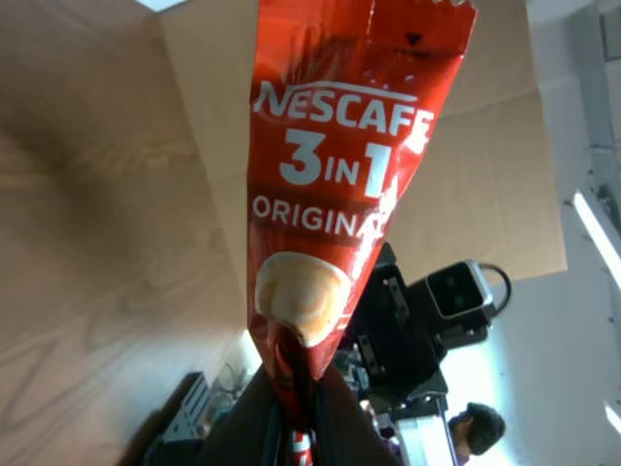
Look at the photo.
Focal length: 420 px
**what depth is pixel <553, 97> at
A rough figure will do.**
Roughly 340 centimeters

**Which is the more distant of pixel <119, 146> and pixel <441, 278>?**
Pixel <119, 146>

**Could you estimate how far pixel <174, 326> is from the camera? A rough figure will do.**
Roughly 75 centimeters

**What's the camera's distance to pixel <214, 114>? A rough figure will do.**
Roughly 102 centimeters

**Is pixel <162, 97> less than 53 centimeters away from where the picture was taken? Return a boolean.**
False

**How far does the camera sit from pixel <541, 199>? A rough figure will do.**
Roughly 100 centimeters

